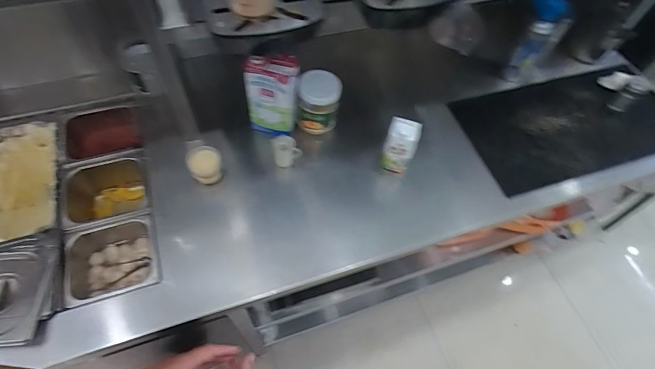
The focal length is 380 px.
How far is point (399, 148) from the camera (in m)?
0.812
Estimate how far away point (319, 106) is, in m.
0.825
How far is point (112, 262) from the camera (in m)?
0.730
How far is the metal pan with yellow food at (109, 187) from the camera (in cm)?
86.3
